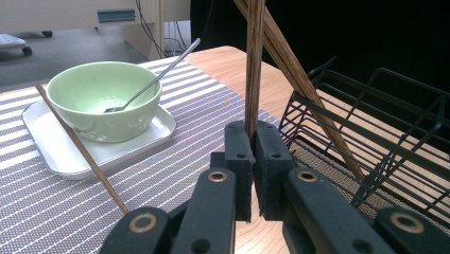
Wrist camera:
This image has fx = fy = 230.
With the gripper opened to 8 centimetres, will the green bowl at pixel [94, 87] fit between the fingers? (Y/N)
N
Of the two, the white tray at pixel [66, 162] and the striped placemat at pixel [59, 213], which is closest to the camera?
striped placemat
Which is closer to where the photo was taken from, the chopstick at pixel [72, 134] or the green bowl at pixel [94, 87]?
chopstick
